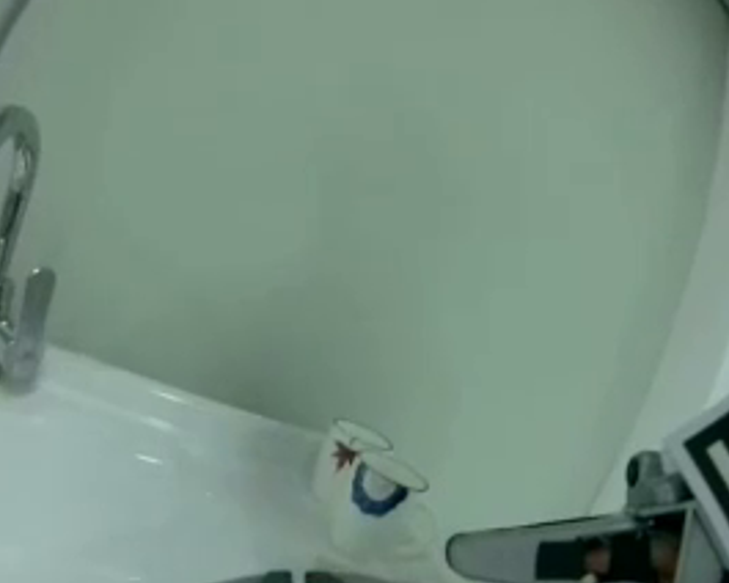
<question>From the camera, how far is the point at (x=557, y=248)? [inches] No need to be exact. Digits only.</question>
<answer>33</answer>
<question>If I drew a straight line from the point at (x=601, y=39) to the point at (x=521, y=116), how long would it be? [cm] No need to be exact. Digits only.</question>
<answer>37</answer>
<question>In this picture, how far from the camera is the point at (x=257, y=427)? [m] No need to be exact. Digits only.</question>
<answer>0.48</answer>
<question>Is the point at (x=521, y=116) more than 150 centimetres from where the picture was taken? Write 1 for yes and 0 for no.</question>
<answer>0</answer>
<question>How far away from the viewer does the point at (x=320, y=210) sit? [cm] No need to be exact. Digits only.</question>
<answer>65</answer>
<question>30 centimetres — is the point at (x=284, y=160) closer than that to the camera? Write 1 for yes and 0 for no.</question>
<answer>0</answer>
